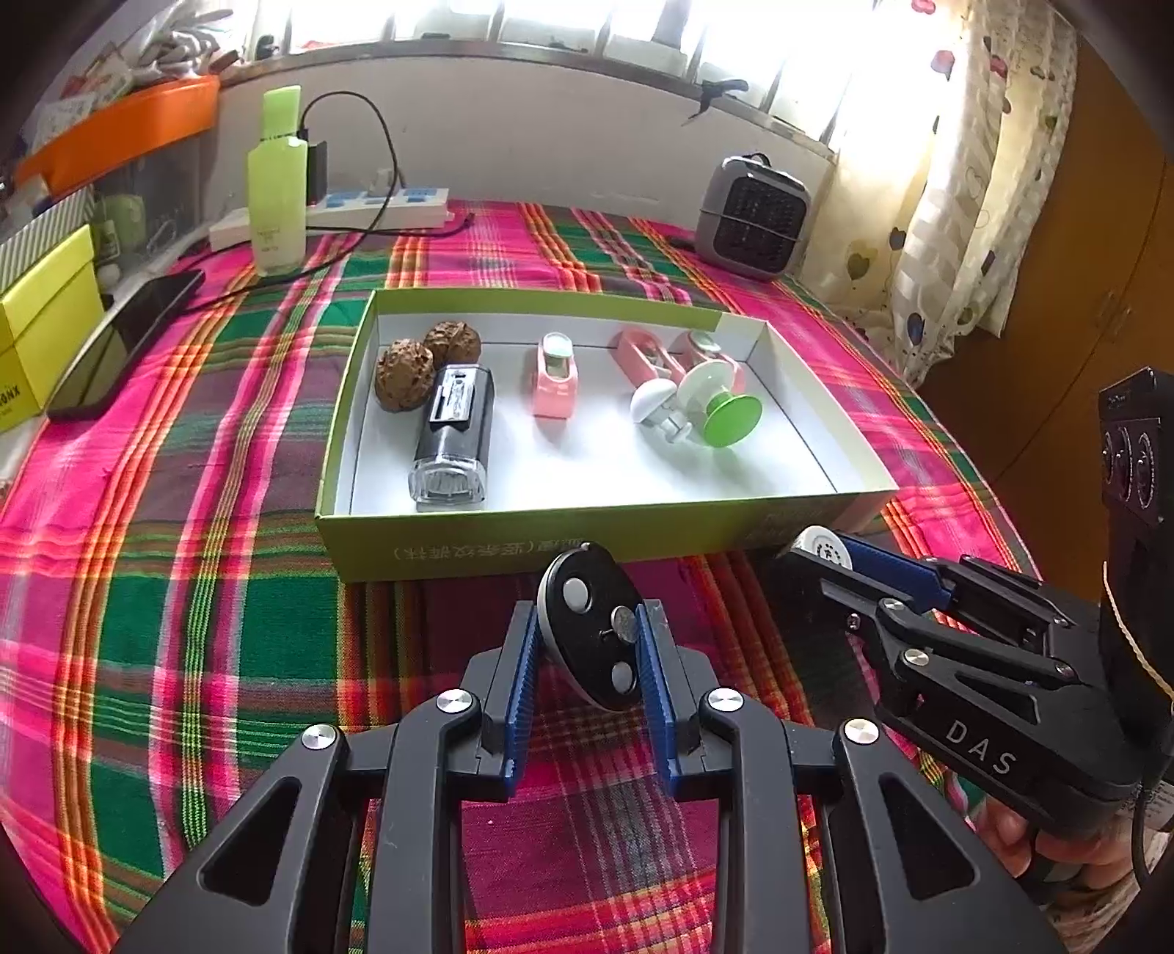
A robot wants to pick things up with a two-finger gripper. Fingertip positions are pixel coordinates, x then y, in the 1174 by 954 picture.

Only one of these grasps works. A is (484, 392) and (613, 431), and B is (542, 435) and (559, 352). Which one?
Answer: B

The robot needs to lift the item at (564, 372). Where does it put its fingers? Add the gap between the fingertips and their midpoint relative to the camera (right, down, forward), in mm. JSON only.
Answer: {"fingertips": [[512, 383], [589, 393]], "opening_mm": 39, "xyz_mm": [-17, -54, 217]}

